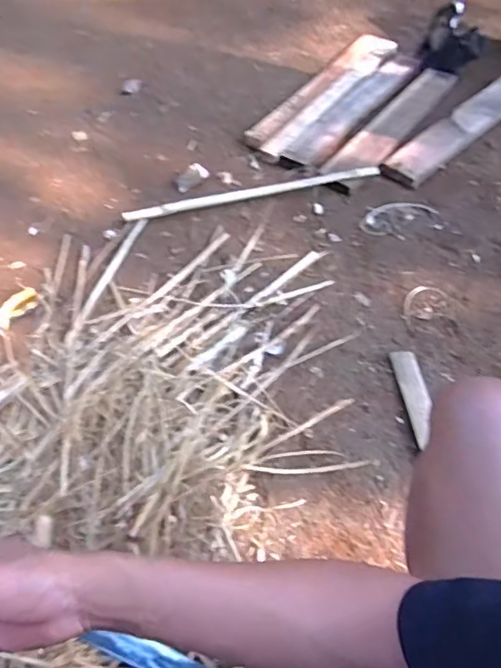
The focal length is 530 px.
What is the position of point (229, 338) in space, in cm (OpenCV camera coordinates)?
(-3.9, 1.0, 102.9)

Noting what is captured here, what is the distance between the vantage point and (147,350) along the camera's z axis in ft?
3.08

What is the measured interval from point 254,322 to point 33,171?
2.395ft

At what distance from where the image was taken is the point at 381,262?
47.37 inches

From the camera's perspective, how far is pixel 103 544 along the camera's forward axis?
74.1cm

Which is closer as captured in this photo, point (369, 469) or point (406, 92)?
point (369, 469)

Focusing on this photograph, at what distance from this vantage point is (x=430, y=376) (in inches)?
39.43

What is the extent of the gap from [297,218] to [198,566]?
3.398ft

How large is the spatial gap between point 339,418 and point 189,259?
50.5cm

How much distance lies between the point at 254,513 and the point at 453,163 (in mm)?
1139

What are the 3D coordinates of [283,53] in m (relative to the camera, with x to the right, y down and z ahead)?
(0.113, -0.944, 1.840)

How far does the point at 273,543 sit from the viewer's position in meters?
0.78

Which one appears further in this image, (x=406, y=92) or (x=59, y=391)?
(x=406, y=92)

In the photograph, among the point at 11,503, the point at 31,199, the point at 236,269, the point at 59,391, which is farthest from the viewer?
the point at 31,199

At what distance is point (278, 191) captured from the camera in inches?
53.04

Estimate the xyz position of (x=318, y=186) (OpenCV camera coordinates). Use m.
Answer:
(0.174, -0.372, 1.360)

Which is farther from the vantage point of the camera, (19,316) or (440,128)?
(440,128)

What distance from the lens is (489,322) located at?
1.09m

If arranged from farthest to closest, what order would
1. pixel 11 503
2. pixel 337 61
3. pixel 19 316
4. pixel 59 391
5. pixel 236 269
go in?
1. pixel 337 61
2. pixel 236 269
3. pixel 19 316
4. pixel 59 391
5. pixel 11 503

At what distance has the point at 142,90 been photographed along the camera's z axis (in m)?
1.64

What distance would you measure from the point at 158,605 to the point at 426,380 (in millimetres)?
764

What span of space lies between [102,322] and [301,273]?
1.399 ft

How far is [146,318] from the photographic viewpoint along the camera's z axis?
1056mm
